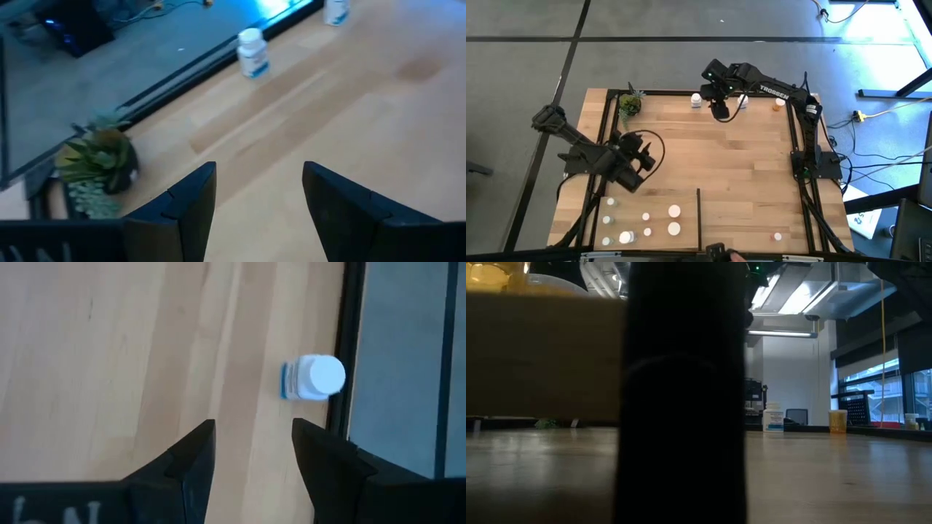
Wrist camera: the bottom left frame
How much left-right adjustment before the fingers are lined up with the black bar at (348, 341), in cm? Digits only. Use signs: + is left.

-14.5

how far left-right is the white bottle at (313, 376) relative to the hand
(Unit: cm) Digits only. Use signs: + is left.

-6.8

What is the projected distance from the fingertips to the white bottle at (313, 376) along the approach direction, in cm? Digits only.

12.8

